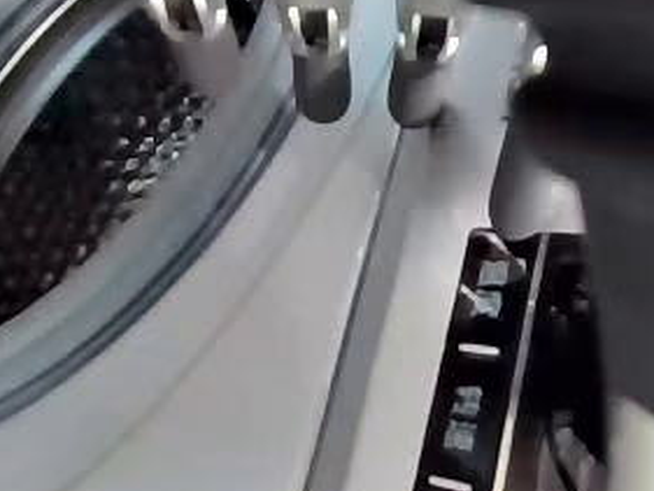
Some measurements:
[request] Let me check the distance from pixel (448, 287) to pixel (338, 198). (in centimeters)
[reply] 4.4 cm
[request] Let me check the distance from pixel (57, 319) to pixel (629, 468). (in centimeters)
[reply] 21.1 cm
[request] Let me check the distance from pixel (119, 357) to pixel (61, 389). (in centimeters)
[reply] 2.5 cm
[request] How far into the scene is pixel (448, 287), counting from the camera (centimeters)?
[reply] 14.9 cm
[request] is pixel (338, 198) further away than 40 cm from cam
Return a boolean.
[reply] False
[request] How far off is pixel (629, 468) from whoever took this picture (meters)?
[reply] 0.060 m
